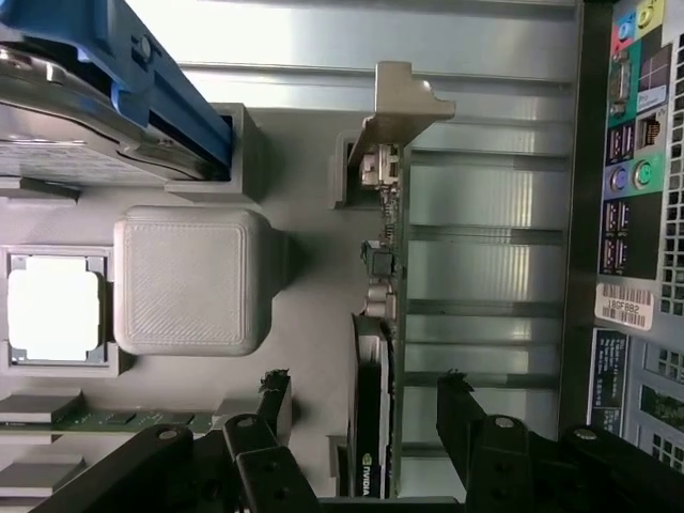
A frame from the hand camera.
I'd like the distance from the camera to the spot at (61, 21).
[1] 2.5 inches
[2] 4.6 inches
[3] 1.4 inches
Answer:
1
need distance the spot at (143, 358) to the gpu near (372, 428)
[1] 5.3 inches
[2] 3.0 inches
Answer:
1
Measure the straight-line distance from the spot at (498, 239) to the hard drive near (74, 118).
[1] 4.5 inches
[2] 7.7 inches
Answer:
2
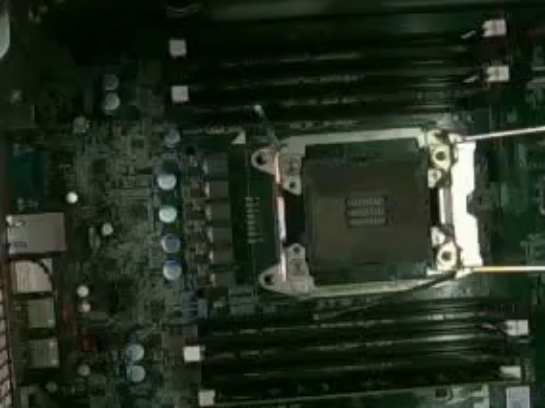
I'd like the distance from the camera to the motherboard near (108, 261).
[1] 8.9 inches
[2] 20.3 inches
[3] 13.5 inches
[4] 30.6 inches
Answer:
3
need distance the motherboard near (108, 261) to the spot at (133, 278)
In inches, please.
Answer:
0.6 inches
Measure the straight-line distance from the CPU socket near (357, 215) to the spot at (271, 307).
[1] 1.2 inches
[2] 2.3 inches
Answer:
2
